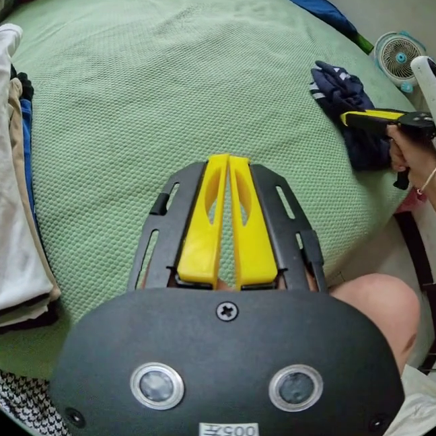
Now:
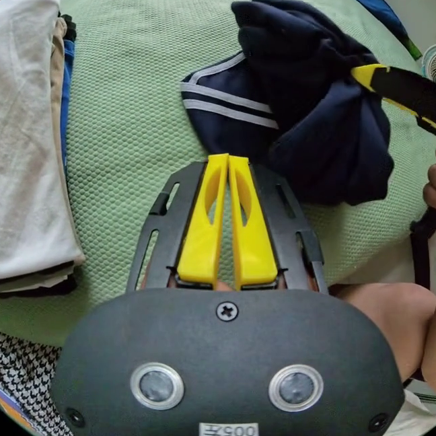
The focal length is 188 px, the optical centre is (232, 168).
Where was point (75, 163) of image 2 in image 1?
[42, 211]
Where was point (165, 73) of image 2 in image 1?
[110, 118]
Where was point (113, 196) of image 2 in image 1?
[77, 236]
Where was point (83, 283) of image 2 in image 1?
[64, 316]
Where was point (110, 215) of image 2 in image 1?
[77, 253]
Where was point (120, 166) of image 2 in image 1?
[80, 209]
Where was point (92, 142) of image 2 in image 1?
[54, 190]
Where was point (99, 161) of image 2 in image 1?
[62, 206]
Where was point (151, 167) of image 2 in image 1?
[105, 206]
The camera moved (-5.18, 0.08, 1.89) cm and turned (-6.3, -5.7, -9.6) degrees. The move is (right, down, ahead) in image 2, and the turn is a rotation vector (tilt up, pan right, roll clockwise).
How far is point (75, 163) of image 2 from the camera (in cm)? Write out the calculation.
Same point in image 1: (42, 211)
Lens distortion: too large to triangulate
Depth by eye ≈ 17.7 cm
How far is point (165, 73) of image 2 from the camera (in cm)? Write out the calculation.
Same point in image 1: (110, 118)
Lens distortion: too large to triangulate
Depth by eye ≈ 23.6 cm
